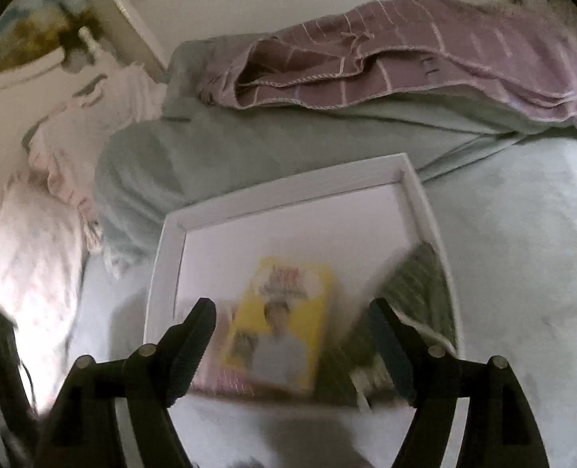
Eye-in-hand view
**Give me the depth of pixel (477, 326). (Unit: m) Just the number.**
0.132

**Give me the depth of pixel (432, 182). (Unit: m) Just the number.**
0.220

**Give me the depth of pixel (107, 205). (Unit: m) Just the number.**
0.285

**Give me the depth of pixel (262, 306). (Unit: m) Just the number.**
0.175

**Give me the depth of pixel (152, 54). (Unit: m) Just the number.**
0.737

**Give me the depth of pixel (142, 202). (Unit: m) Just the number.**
0.272

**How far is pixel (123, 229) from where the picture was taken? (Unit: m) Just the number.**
0.305

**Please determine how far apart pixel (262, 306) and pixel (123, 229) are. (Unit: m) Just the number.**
0.270

